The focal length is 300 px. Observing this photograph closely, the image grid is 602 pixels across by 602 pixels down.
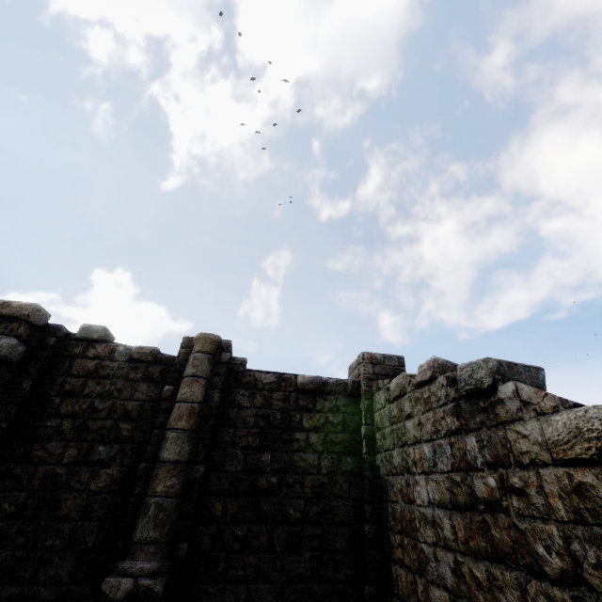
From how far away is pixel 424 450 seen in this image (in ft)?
17.3

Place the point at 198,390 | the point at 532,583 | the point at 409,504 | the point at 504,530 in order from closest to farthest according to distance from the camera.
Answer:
the point at 532,583
the point at 504,530
the point at 409,504
the point at 198,390

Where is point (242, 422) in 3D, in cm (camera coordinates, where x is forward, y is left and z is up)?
(747, 146, -302)

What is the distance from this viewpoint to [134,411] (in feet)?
23.7

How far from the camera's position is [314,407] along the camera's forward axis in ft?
26.0

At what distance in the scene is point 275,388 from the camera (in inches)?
316

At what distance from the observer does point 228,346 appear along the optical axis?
8.15 meters

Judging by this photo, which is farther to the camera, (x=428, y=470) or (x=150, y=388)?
(x=150, y=388)

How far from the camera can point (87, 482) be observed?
20.9 feet

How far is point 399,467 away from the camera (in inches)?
238

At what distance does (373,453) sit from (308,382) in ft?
7.67

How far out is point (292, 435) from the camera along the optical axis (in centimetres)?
749

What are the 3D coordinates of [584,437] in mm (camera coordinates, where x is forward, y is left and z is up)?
(2758, -2598, -1254)

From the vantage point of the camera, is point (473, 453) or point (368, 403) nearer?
point (473, 453)

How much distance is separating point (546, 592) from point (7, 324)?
1000cm

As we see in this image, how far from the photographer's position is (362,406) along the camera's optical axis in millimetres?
7891

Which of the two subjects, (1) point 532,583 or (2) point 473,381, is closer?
(1) point 532,583

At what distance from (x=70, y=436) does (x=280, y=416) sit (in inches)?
187

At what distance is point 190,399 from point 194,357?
3.40 ft

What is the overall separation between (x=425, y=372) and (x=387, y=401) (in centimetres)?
191

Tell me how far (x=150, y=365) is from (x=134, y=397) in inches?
33.3

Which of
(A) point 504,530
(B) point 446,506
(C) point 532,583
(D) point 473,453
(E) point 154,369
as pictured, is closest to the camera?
(C) point 532,583

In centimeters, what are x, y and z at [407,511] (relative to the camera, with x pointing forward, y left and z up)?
(549, -195, -384)
